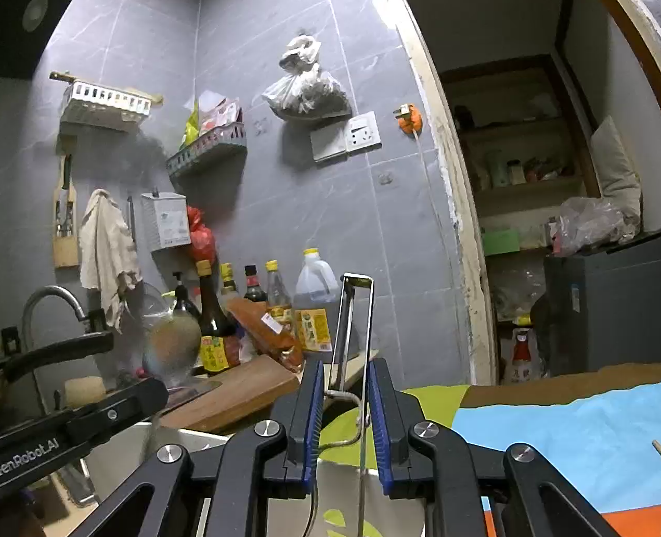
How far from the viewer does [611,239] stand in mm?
776

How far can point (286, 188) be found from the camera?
0.801 m

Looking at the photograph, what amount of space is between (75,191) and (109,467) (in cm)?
74.1

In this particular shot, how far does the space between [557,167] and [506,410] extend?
183.2 centimetres

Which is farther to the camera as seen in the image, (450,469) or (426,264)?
(426,264)

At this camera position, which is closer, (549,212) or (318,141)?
(318,141)

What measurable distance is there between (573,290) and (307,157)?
95.2 cm

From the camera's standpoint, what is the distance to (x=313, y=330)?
673 mm

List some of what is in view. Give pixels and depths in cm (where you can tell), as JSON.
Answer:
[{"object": "long metal utensil", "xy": [356, 337]}, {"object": "coloured cloth", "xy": [577, 420], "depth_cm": 21.5}]

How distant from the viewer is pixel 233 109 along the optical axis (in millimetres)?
828

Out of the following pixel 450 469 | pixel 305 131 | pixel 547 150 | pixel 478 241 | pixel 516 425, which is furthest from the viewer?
pixel 547 150

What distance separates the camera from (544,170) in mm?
1525

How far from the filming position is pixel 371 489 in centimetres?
9.9

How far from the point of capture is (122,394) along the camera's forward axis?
0.422 feet

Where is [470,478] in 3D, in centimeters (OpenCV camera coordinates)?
(3.1, 4.6, 5.5)

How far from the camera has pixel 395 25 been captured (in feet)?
2.094

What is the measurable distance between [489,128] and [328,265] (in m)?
1.589

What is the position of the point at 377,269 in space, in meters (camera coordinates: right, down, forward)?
(0.104, 0.003, 0.704)
